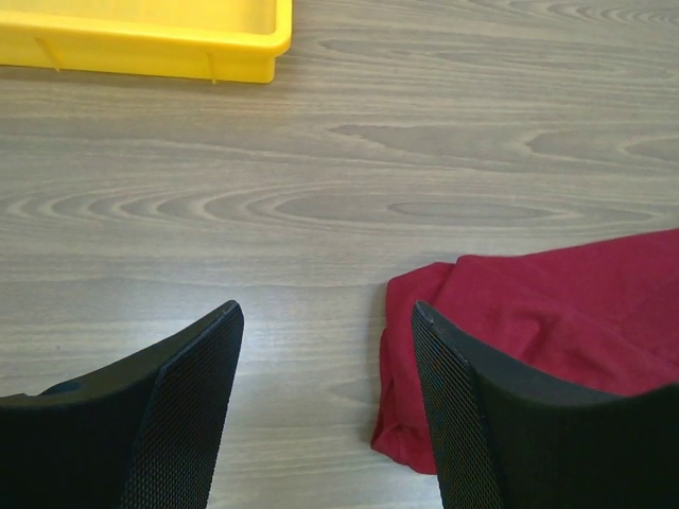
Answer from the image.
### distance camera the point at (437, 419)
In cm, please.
11.2 cm

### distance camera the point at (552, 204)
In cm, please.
38.2 cm

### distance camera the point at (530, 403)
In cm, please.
6.0 cm

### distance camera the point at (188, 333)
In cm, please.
11.1 cm

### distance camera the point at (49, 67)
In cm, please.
34.0 cm

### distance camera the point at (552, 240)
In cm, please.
37.1 cm

